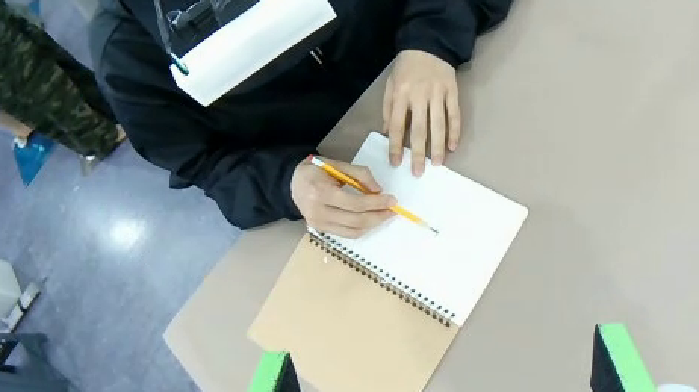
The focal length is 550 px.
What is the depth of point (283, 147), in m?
0.641
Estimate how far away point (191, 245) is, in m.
1.709
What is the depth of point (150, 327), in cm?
166.5
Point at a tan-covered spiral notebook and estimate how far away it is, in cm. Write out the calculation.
Location: (398, 270)
Edge pixels: (317, 388), (450, 171)
Size in pixels = √((450 − 317)² + (388 − 171)²) = 255 px
Physical size ≈ 28.0 cm
Distance = focal length × physical size ÷ size in pixels = 550 × 28.0 ÷ 255 = 60.4 cm
